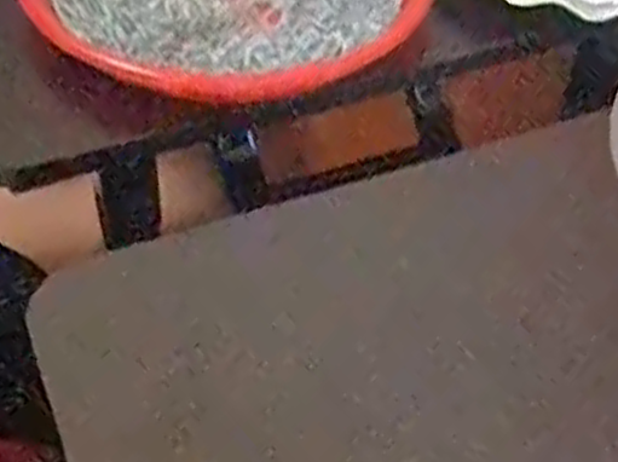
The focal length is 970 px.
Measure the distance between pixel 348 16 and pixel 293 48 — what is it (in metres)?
0.050

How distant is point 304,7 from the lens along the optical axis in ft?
1.918

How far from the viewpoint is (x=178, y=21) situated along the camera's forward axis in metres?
0.563

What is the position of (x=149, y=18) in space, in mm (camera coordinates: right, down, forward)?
(-92, -123, 561)

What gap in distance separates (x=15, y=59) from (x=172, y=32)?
0.327 ft

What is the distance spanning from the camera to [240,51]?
0.547 metres

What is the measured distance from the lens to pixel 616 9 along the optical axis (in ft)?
1.852

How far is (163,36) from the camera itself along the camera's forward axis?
555 mm

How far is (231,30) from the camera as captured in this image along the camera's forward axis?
0.564 meters

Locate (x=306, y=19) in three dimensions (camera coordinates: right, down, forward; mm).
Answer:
(-1, -126, 573)

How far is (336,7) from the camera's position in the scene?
1.913 ft

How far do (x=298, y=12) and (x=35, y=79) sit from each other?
159 millimetres

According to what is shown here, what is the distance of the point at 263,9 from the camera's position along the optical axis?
0.585m

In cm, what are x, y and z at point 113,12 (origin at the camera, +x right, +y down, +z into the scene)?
(-11.4, -12.8, 56.8)

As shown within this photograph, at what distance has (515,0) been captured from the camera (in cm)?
57.5
